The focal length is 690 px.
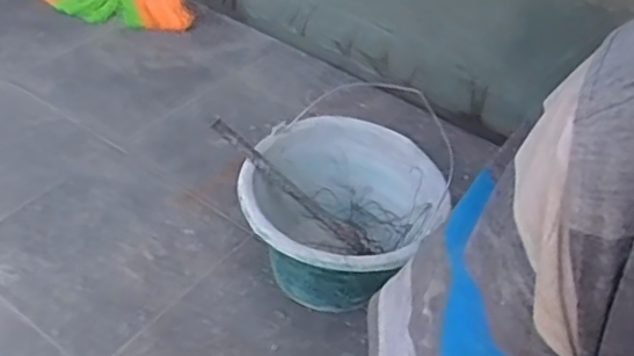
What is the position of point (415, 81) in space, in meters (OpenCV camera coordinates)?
(0.179, -0.175, 1.253)

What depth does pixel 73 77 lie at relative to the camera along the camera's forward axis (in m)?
1.24

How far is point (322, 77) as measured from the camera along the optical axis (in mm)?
1325

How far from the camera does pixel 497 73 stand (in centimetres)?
116.7

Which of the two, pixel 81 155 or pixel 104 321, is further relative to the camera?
pixel 81 155

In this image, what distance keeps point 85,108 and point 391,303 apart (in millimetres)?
946

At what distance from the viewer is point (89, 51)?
1.29 metres

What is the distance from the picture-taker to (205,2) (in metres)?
1.50

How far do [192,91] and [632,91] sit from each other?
110.0cm

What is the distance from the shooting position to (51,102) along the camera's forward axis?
118.0cm

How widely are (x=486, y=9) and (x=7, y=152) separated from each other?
31.13 inches

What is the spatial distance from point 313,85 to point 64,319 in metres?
0.61

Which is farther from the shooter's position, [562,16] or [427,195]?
[562,16]

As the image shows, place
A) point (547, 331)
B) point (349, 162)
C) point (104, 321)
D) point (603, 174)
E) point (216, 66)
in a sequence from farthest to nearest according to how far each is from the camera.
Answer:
1. point (216, 66)
2. point (349, 162)
3. point (104, 321)
4. point (547, 331)
5. point (603, 174)

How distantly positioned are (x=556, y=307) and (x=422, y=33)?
101.1 centimetres

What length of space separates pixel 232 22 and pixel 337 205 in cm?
60.1

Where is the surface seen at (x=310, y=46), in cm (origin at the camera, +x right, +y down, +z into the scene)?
(-1.4, -25.7, 135.5)

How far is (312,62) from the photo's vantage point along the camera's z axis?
1347 millimetres

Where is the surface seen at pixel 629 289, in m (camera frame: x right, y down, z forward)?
(0.086, 0.031, 0.189)

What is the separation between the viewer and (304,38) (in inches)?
53.48

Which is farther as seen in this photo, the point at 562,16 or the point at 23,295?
the point at 562,16

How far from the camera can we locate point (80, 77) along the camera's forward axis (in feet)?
4.05

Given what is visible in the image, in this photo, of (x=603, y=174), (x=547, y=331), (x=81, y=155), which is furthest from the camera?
(x=81, y=155)
